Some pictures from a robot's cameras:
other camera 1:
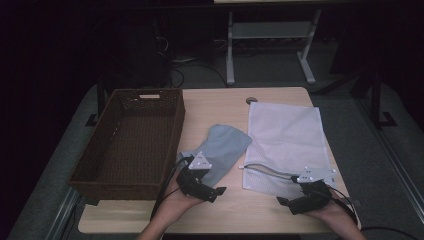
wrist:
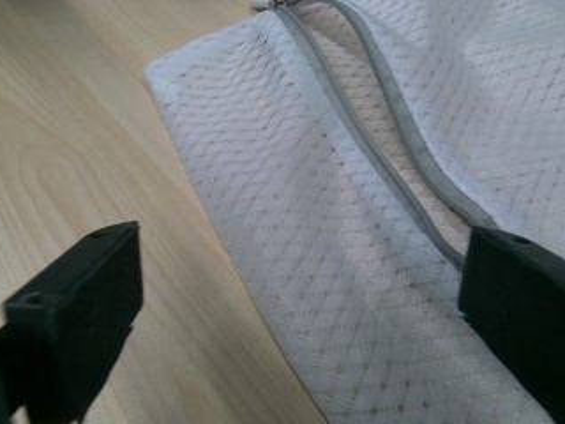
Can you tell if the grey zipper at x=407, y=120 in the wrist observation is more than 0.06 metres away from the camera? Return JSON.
{"result": true}

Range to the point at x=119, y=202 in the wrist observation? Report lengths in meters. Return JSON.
{"result_m": 0.142}

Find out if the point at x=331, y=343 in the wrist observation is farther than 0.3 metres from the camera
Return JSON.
{"result": false}

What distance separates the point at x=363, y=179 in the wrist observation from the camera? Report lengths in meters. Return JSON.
{"result_m": 0.142}

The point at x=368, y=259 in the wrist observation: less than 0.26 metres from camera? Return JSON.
{"result": true}

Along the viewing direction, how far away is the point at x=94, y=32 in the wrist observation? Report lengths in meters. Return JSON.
{"result_m": 0.189}

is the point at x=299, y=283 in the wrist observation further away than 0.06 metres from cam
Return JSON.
{"result": true}

